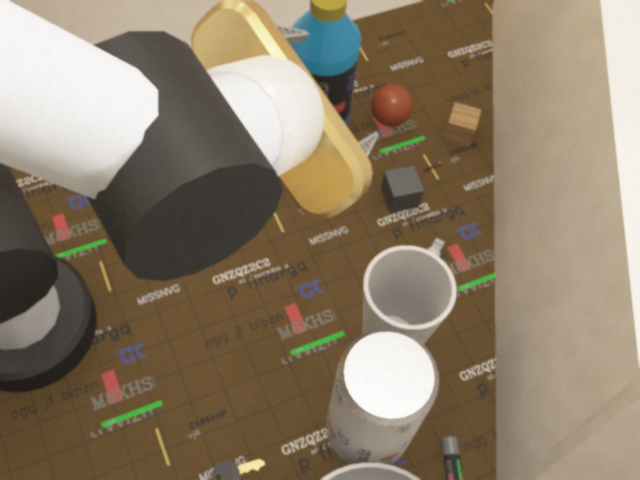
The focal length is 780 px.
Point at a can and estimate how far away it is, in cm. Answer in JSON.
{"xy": [380, 396], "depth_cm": 49.7}
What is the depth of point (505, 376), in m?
0.608
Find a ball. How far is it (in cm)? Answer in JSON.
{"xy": [391, 105], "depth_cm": 72.7}
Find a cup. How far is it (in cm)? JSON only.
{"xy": [407, 292], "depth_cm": 62.2}
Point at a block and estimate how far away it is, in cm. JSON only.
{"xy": [402, 189], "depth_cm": 69.0}
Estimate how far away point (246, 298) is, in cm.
65.9
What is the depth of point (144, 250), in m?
0.358
